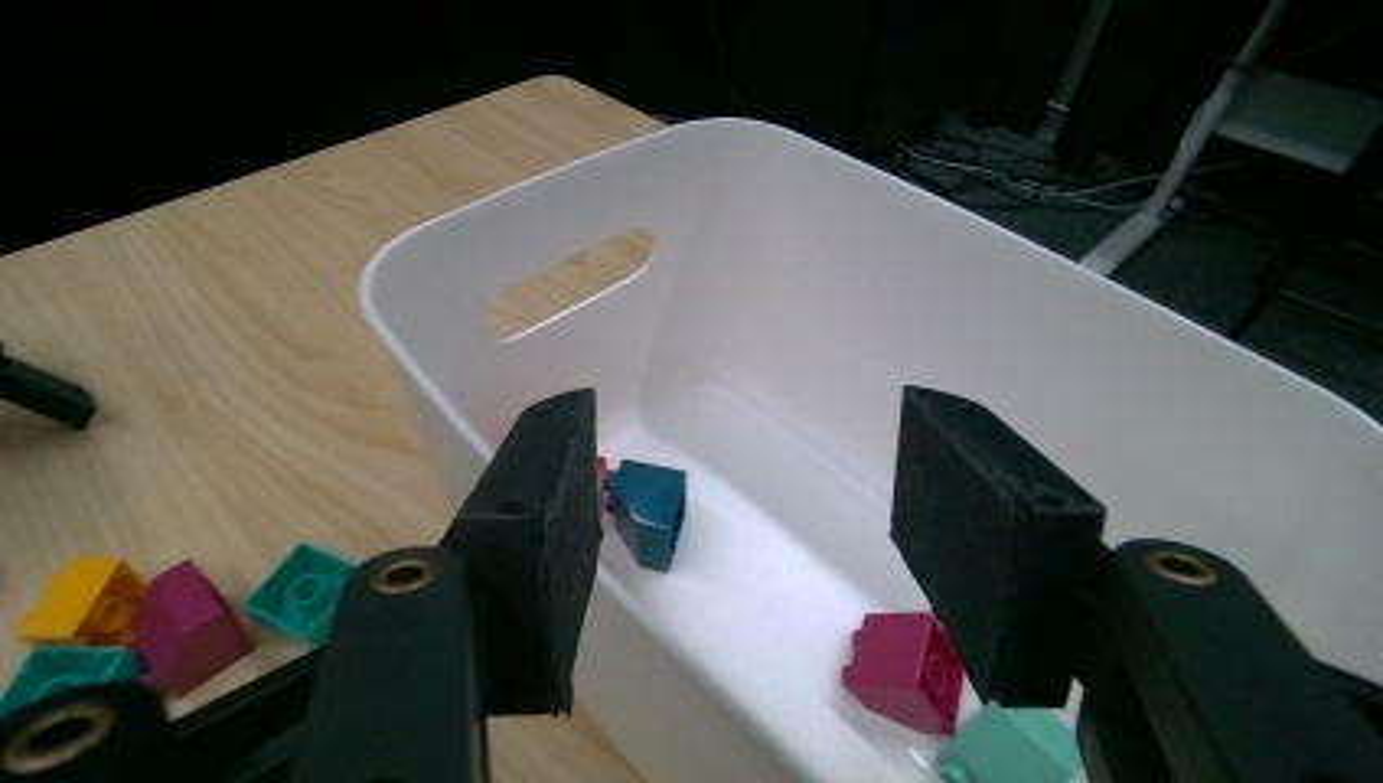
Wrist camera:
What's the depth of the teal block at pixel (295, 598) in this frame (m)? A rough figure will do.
0.27 m

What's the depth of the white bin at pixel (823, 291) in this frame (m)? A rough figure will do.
0.31 m

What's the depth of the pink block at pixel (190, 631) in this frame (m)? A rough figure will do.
0.25 m

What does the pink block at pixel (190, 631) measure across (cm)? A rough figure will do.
4 cm

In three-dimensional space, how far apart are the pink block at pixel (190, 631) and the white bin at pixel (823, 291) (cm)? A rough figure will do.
27 cm

